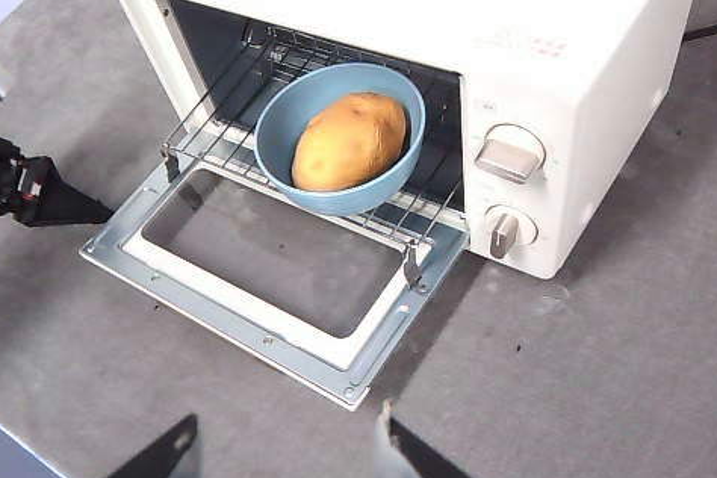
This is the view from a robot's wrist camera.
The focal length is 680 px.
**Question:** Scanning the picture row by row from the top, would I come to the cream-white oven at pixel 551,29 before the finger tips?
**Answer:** yes

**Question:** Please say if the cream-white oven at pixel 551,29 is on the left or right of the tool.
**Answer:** right

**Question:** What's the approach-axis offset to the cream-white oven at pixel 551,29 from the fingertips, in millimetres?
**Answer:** 281 millimetres

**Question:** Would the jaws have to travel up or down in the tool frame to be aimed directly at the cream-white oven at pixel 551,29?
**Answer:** up

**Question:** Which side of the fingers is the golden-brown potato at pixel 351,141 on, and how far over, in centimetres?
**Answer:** 4.3 centimetres right

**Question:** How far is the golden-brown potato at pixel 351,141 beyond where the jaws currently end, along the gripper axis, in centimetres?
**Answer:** 35.4 centimetres

